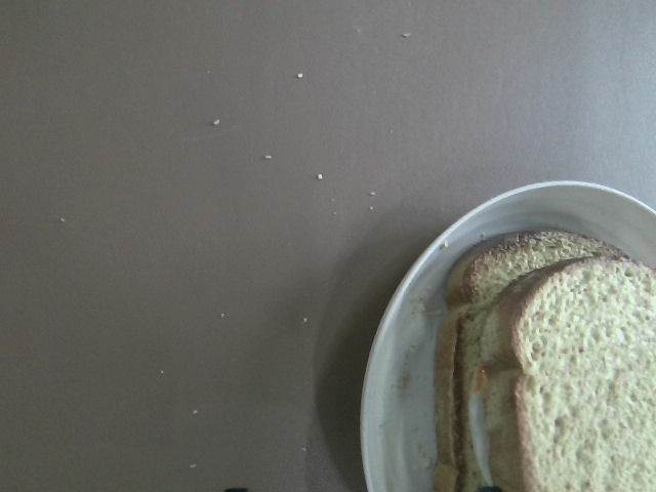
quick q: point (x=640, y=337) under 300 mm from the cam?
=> yes
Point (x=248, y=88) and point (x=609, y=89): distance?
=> about 184 mm
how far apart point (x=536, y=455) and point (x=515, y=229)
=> about 89 mm
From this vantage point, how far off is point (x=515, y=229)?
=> about 201 mm
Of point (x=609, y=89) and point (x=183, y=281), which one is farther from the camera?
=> point (x=609, y=89)
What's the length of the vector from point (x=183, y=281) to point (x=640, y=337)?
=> about 171 mm
